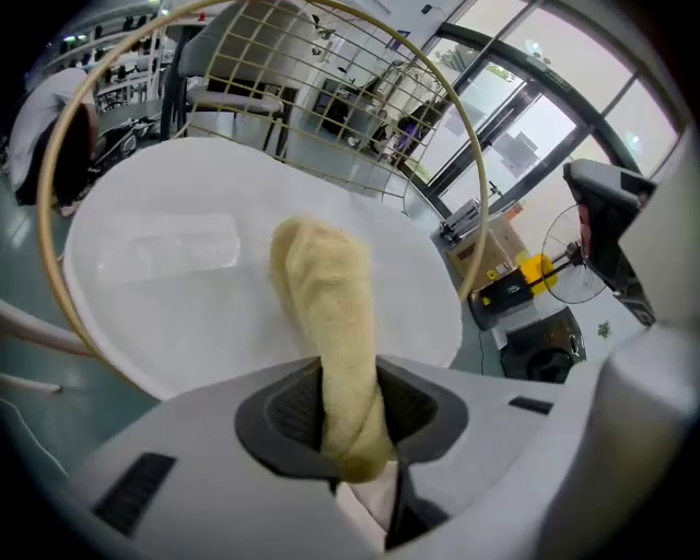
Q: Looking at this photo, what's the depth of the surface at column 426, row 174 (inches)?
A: The surface at column 426, row 174 sits about 84.7 in away.
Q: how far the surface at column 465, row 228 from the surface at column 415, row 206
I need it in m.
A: About 0.665 m apart.
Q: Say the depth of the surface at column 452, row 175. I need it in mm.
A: Roughly 1897 mm from the viewpoint.
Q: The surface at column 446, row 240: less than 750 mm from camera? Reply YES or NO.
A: NO.
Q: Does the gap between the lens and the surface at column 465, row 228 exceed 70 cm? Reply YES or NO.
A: YES.
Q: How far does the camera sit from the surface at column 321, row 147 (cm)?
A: It's 154.8 cm away.
